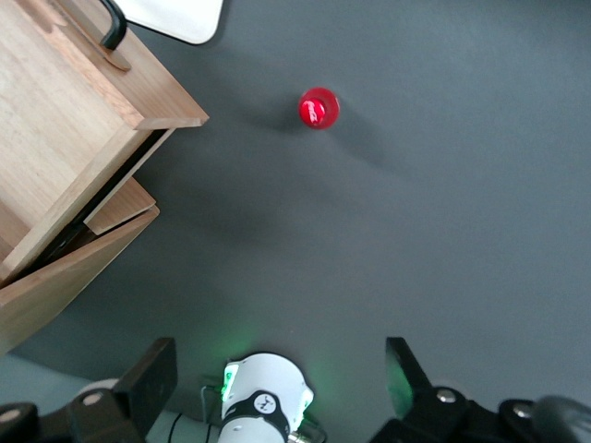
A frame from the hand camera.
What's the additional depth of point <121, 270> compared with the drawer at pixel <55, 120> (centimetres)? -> Relative to the drawer at pixel <55, 120>, point <121, 270> is further back by 33.7 cm.
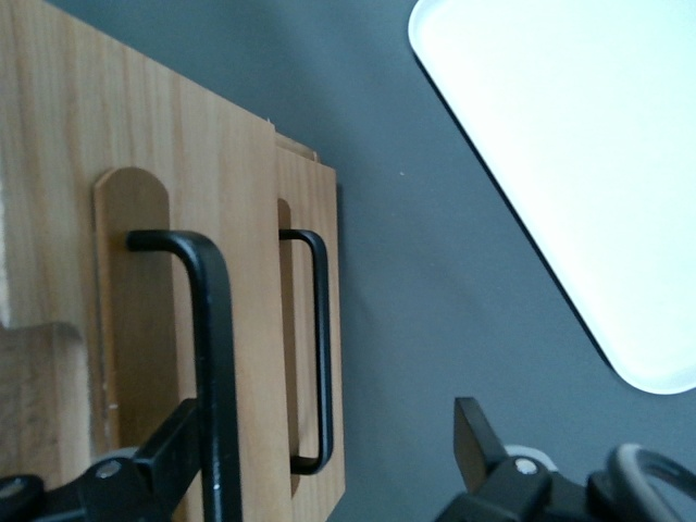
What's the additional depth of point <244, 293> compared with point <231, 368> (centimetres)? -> Relative to point <231, 368>, point <244, 293> is further back by 7.6 cm.
